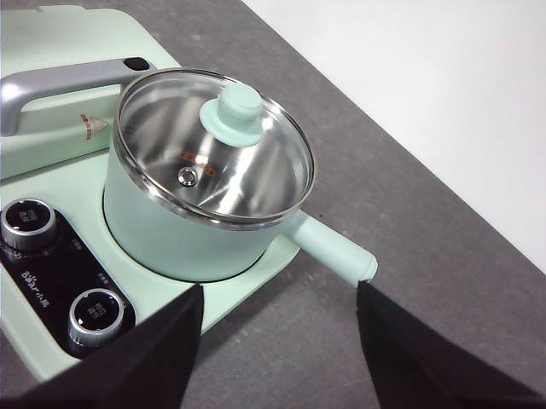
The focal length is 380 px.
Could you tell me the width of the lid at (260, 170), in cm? approx. 10.3 cm
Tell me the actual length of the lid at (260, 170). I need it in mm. approx. 153 mm
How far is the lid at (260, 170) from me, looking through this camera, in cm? approx. 32.3 cm
